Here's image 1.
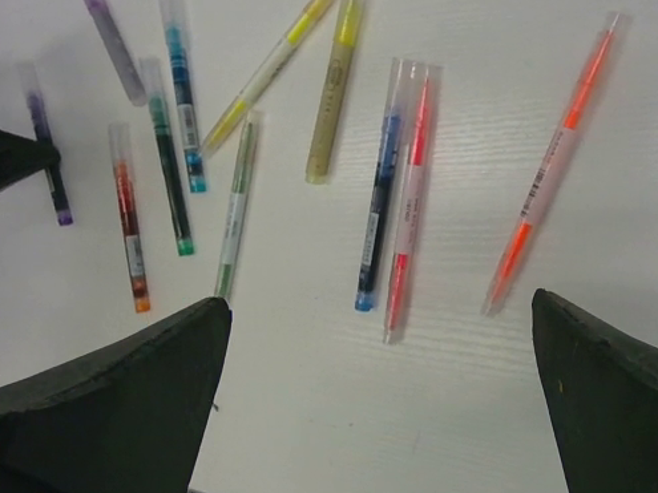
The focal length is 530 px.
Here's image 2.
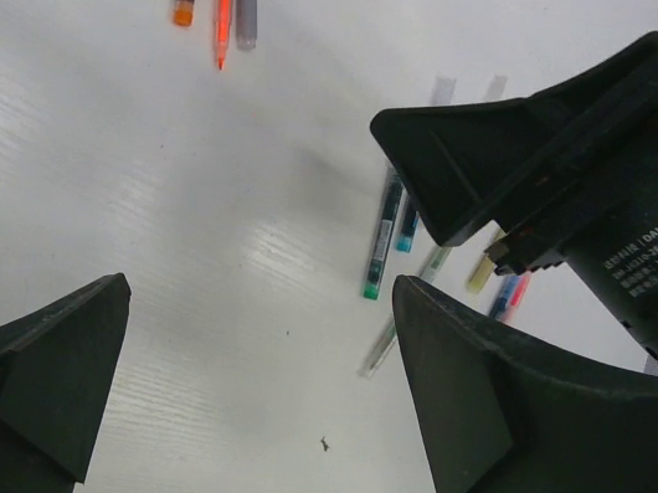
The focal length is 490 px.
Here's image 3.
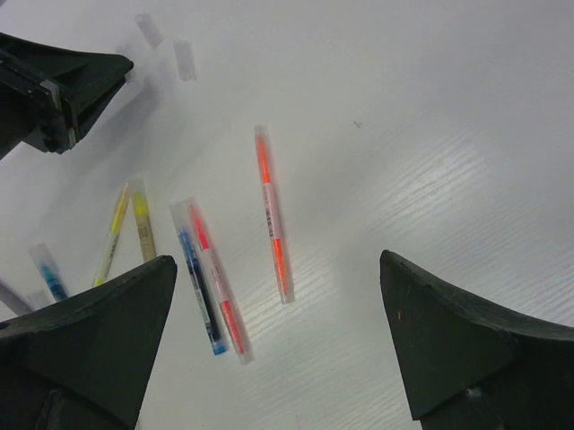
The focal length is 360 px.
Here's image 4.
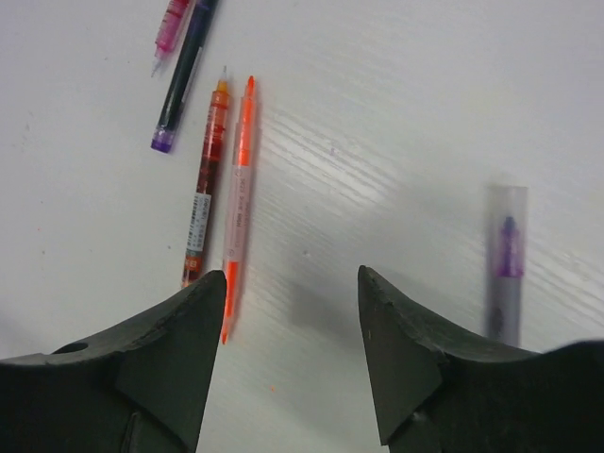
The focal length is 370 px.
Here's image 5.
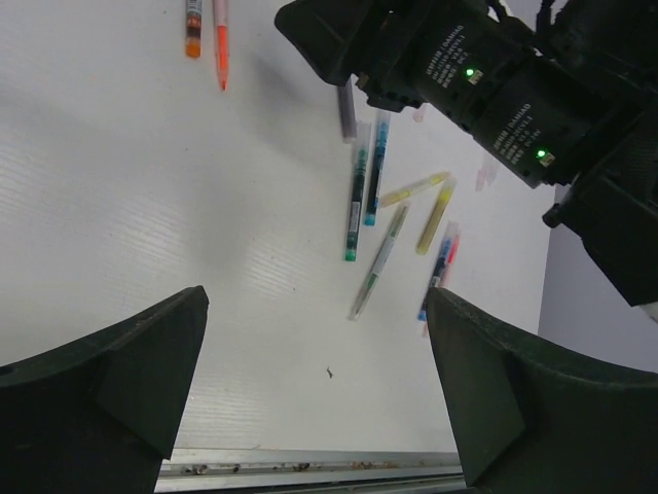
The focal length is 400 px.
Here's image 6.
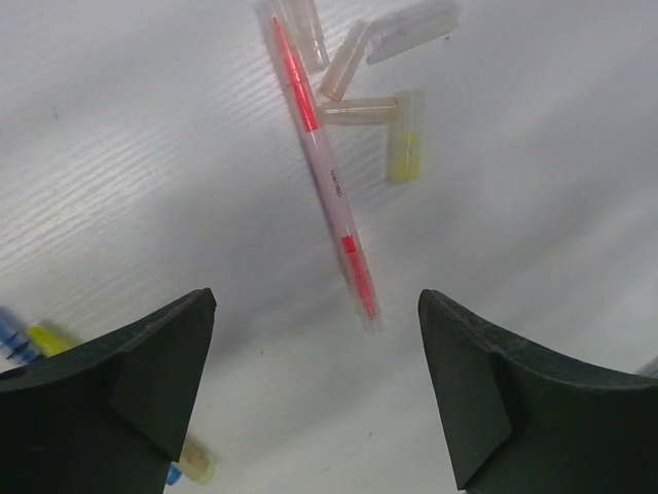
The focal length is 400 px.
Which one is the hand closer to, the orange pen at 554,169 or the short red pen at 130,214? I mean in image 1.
The answer is the orange pen.

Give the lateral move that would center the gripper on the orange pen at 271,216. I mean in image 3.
I'd say 0.9 cm to the left.

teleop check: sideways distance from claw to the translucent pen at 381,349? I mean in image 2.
I'd say 8.4 cm to the right.

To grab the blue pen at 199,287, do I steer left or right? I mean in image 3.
Left.

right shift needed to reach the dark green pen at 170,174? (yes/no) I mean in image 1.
no

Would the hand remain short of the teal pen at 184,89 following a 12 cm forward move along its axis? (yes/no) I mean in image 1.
yes

